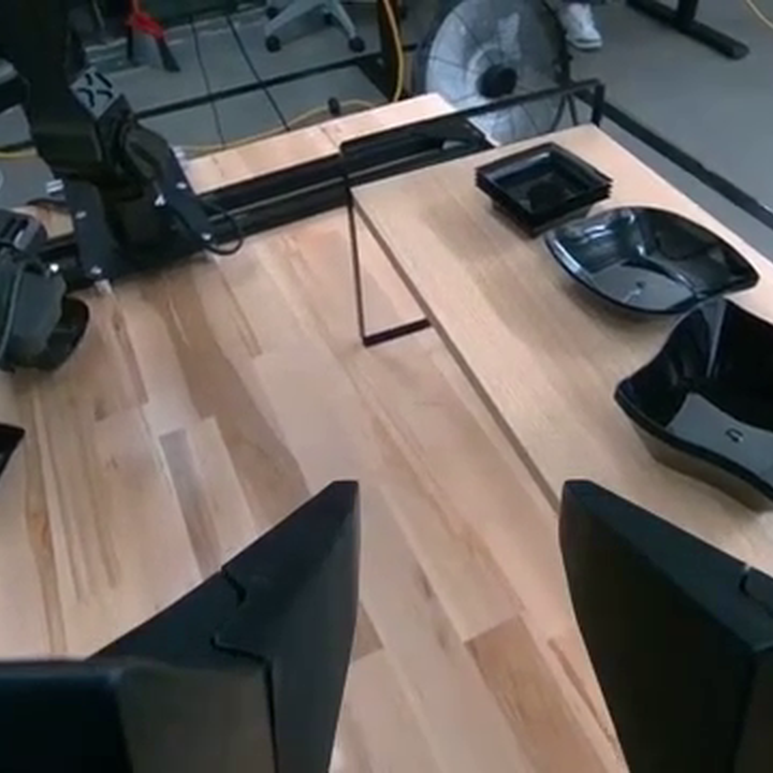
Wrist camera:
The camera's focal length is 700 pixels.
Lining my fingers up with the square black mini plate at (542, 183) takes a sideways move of 77 millimetres right.
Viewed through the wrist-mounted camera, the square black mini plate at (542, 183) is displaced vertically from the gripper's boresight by 21 millimetres up.
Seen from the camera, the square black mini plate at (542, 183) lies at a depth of 444 millimetres.
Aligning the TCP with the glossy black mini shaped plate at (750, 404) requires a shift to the right.
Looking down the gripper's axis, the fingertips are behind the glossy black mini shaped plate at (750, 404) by 203 millimetres.
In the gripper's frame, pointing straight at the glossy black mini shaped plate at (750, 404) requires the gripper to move down.
